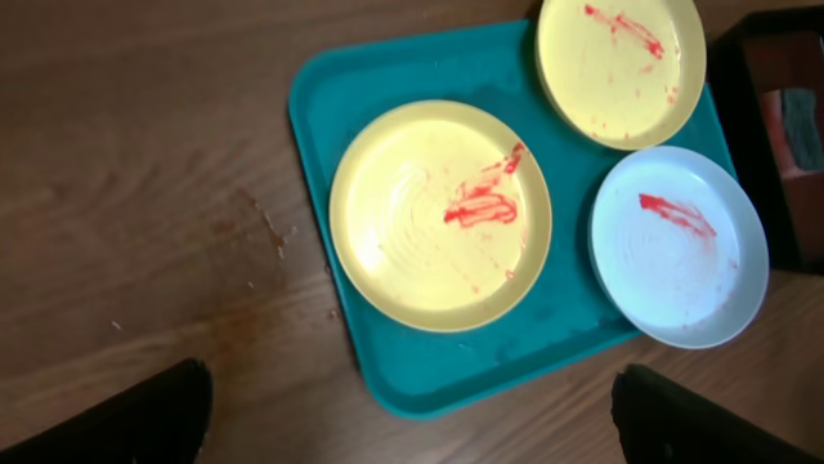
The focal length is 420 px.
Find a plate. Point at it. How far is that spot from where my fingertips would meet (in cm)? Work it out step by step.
Where the fingertips would meet: at (410, 381), depth: about 9.5 cm
Plate: at (442, 210), depth: about 35.4 cm
Ahead = object depth - fingertip depth = 35.4 - 9.5 = 25.9 cm
Right of the fingertips: about 2.5 cm
Down from the fingertips: about -5.3 cm
Distance = sqrt(ahead^2 + right^2 + down^2) = sqrt(25.9^2 + 2.5^2 + (-5.3)^2) = 26.6 cm
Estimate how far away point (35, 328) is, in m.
0.282
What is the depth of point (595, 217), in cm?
37.1
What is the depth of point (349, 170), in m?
0.322
